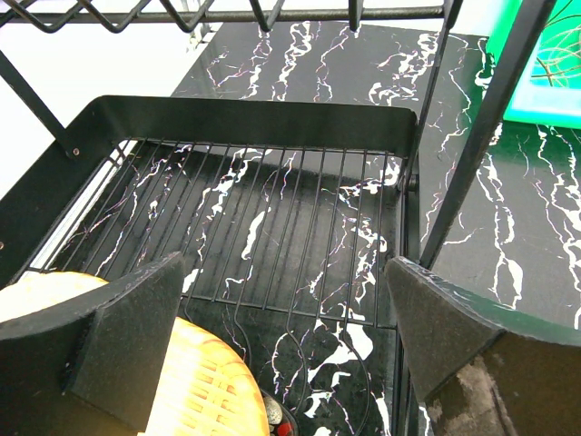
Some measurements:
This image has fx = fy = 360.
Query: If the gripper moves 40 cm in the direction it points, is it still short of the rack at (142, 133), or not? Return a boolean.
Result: False
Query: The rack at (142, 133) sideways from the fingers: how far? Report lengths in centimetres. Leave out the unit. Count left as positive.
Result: 14.5
